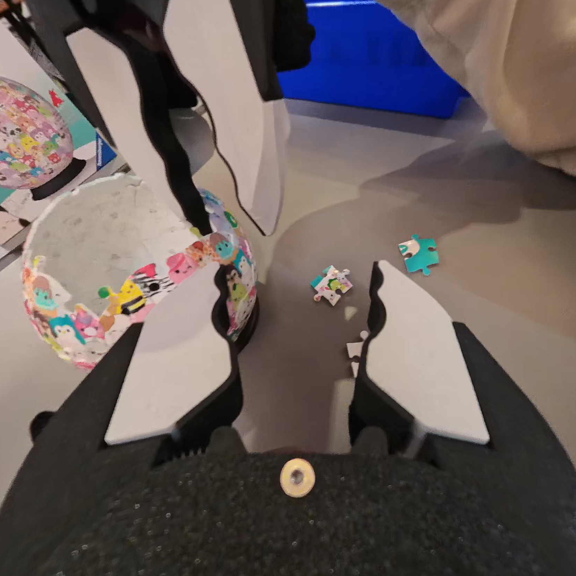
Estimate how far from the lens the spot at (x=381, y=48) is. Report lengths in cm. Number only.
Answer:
26.7
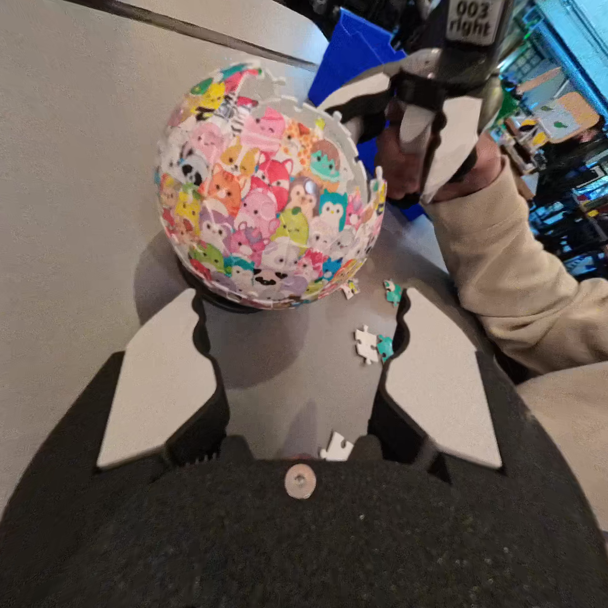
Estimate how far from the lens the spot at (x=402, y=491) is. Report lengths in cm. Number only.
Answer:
4.7
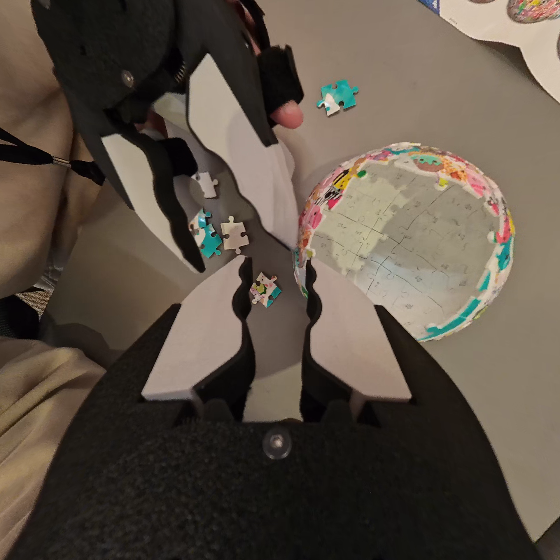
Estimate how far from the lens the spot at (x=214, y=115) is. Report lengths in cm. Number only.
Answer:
10.6
